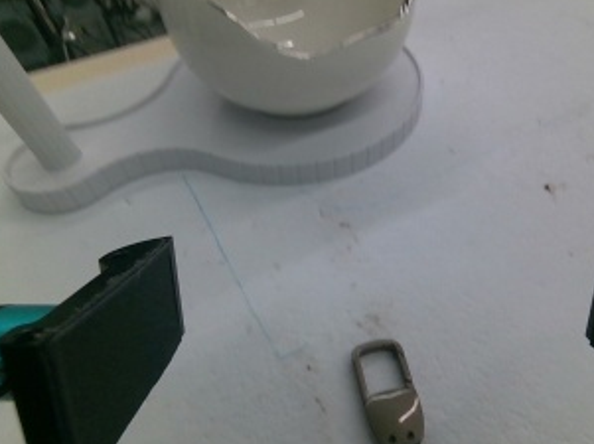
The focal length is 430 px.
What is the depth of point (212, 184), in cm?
24.2
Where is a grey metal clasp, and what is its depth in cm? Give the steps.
Position in the image: (391, 405)
Edges: (363, 402), (412, 389)
Size in the image = sqrt((412 - 363)^2 + (402 - 389)^2) = 51 px
Real size ≈ 2.0 cm
Depth = focal length * real size / size in the image = 430 * 2.0 / 51 = 16.9 cm
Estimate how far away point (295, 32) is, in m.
0.274
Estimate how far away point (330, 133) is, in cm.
24.8
